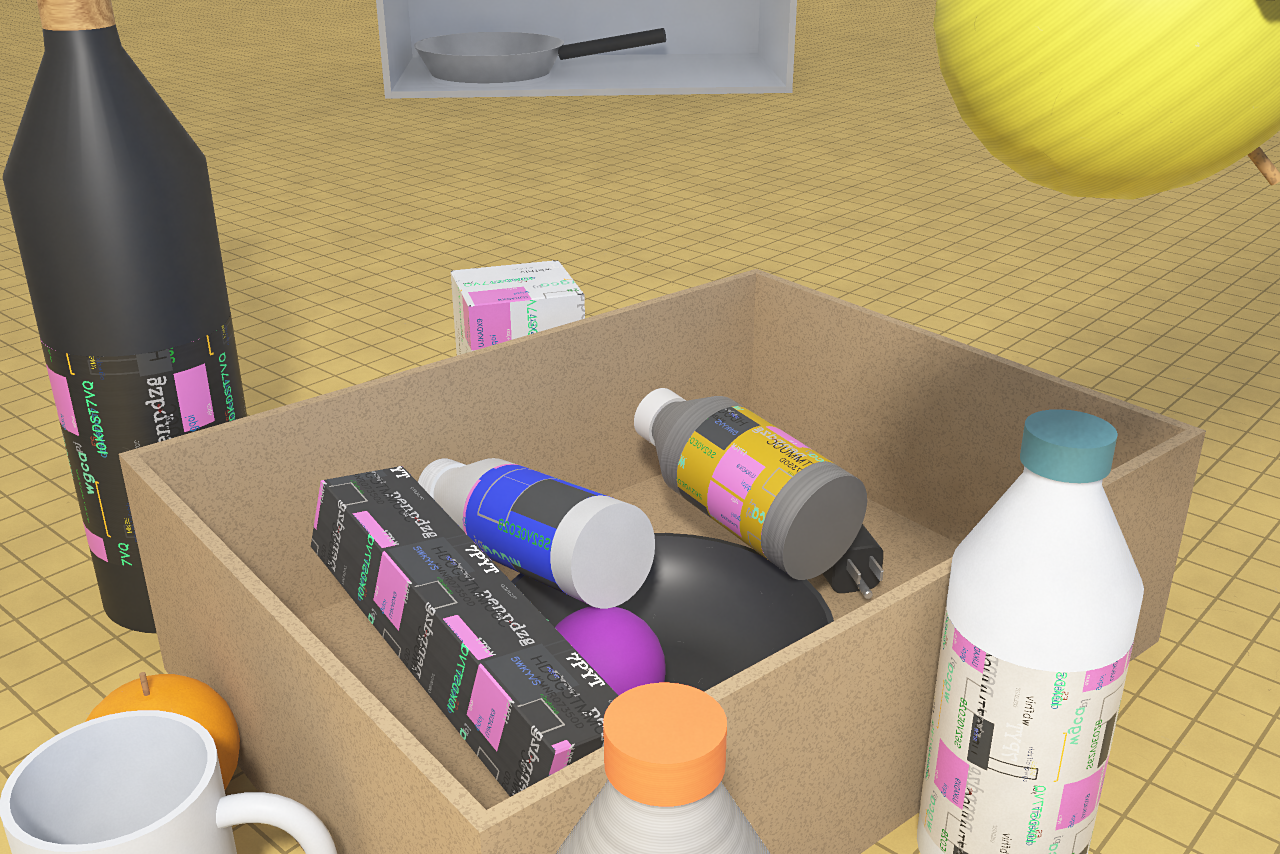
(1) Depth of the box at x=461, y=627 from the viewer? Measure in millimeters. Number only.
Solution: 484
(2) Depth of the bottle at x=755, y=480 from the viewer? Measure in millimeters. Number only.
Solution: 590
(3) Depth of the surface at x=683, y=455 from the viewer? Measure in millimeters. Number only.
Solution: 621
